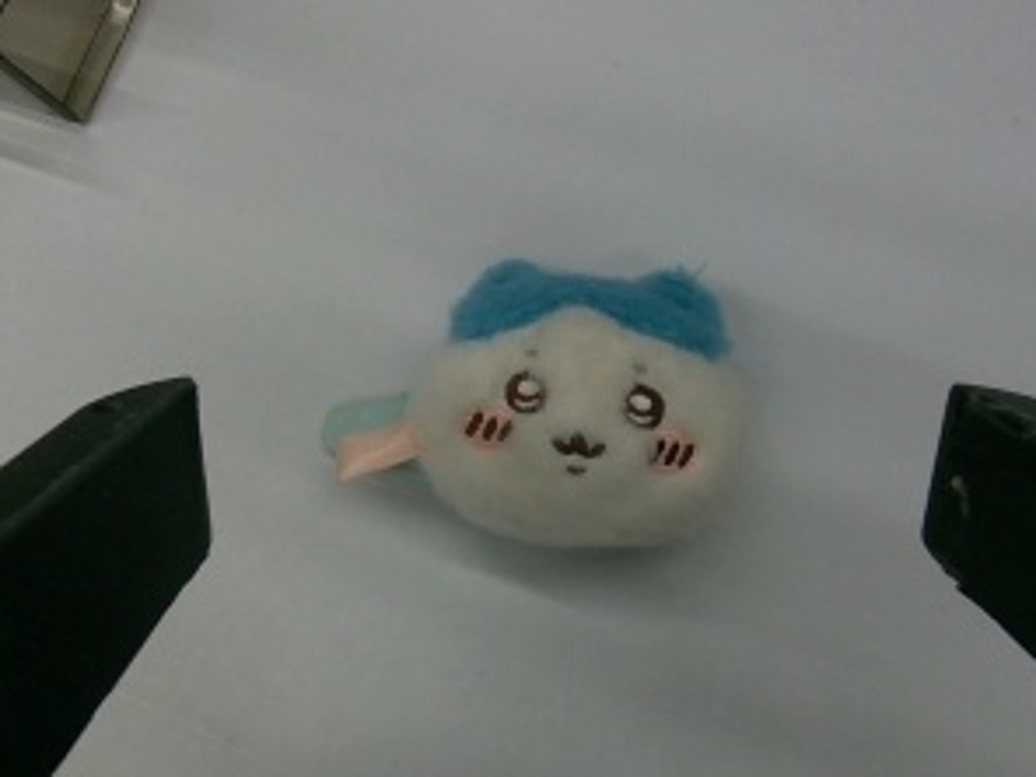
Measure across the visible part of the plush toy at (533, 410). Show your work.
True size ≈ 4.9 cm
Opposite edges: (525, 539), (542, 270)
Size in pixels = √((542 − 525)² + (539 − 270)²) = 270 px
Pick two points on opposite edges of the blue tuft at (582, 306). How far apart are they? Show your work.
True size ≈ 4.8 cm
Opposite edges: (464, 299), (719, 316)
Size in pixels = √((719 − 464)² + (316 − 299)²) = 256 px
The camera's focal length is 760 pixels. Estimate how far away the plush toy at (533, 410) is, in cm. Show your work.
Distance = focal length × true size ÷ size in pixels = 760 × 4.9 ÷ 270 = 13.8 cm
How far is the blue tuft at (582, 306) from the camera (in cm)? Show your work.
Distance = focal length × true size ÷ size in pixels = 760 × 4.8 ÷ 256 = 14.2 cm
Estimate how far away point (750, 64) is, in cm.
18.2
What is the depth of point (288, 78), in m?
0.19
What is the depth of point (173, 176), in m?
0.18
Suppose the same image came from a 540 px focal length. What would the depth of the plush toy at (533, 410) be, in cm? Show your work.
Distance = focal length × true size ÷ size in pixels = 540 × 4.9 ÷ 270 = 9.8 cm
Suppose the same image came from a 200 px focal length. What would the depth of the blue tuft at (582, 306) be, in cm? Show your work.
Distance = focal length × true size ÷ size in pixels = 200 × 4.8 ÷ 256 = 3.8 cm
